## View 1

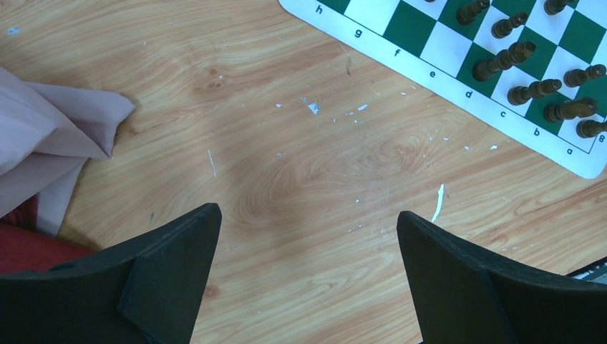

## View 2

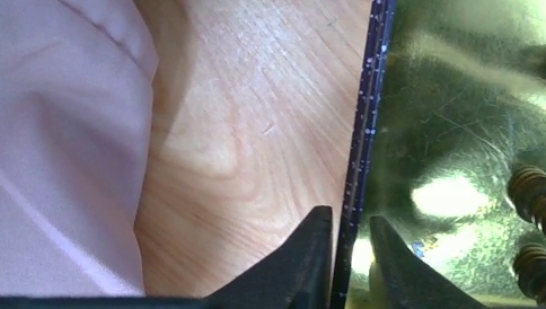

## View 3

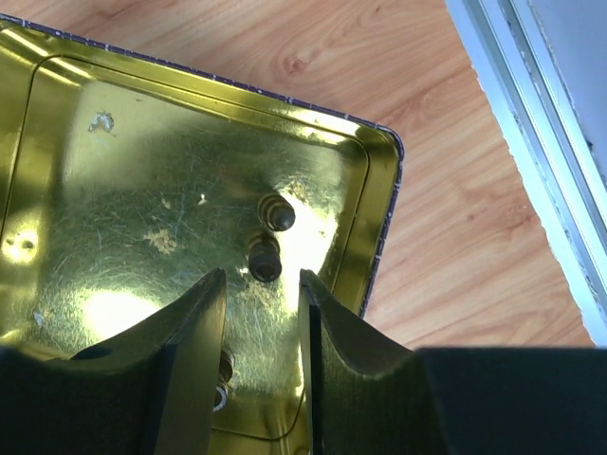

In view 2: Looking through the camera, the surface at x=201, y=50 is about 6.3 inches away.
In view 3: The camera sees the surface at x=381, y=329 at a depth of 9.0 inches.
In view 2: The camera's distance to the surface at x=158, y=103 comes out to 6.6 inches.
